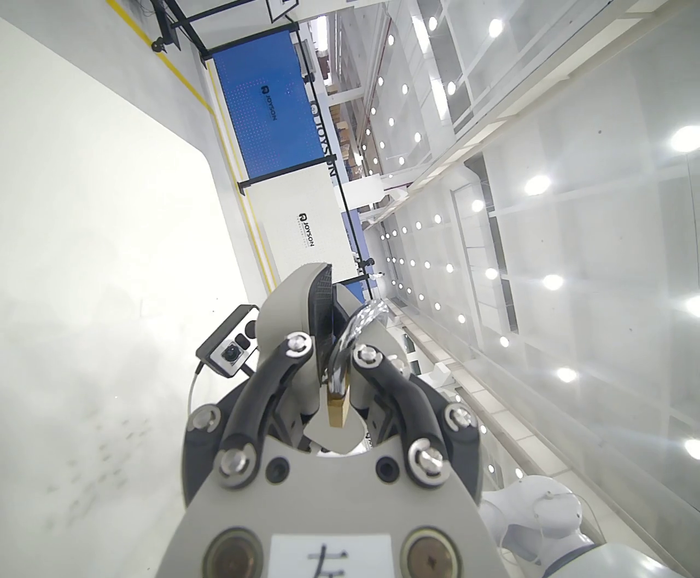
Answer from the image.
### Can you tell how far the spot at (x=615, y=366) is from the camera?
420cm.

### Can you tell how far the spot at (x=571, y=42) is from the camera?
327cm.

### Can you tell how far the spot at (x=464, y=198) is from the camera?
655cm.

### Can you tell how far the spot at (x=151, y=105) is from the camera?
159cm.

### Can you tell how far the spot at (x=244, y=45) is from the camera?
275cm.

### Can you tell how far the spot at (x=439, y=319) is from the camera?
850cm.

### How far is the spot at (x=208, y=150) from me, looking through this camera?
239cm.

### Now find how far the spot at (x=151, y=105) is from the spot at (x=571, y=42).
542cm.

